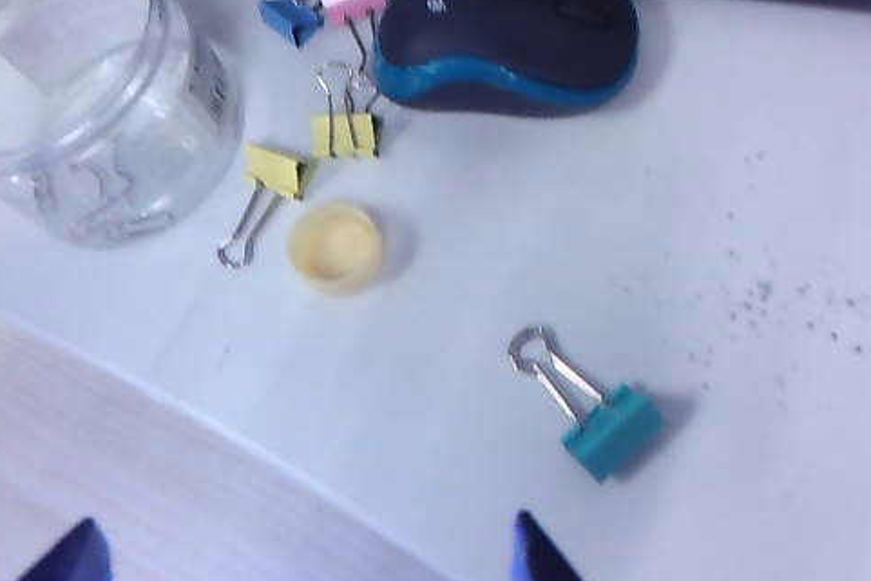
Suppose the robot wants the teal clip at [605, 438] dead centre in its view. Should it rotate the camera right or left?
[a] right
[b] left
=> [a]
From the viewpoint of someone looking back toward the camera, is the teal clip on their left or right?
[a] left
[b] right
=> [a]
